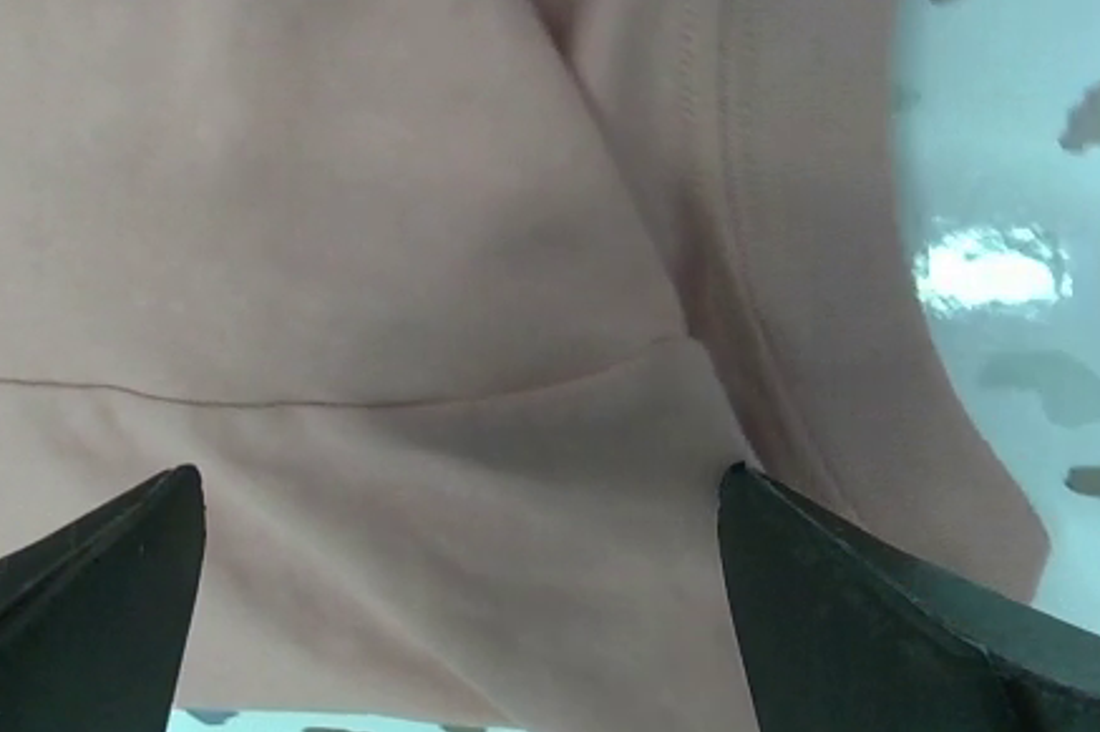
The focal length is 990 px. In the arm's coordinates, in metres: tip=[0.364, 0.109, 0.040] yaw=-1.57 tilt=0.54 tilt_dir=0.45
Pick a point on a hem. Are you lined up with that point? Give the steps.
Hem: at (479, 398)
Where the gripper would land: (496, 424)
Offset right in the picture ≈ -0.004 m
Offset up in the picture ≈ 0.003 m
Picture right, in the arm's axes = (cos(yaw), sin(yaw)) = (cos(-1.57), sin(-1.57)) = (0.001, -1.000)
Picture up, in the arm's axes = (-sin(yaw), cos(yaw)) = (1.000, 0.001)
Move = offset right × picture right + offset up × picture up = -0.004 × (0.001, -1.000) + 0.003 × (1.000, 0.001) = (0.003, 0.004) m
New position = tip + move = (0.364, 0.109) + (0.003, 0.004) = (0.367, 0.113) m
Length of the move = √(0.003² + 0.004²) = 0.005 m
Lined up (within 0.02 m)? 0.005 < 0.02, so yes
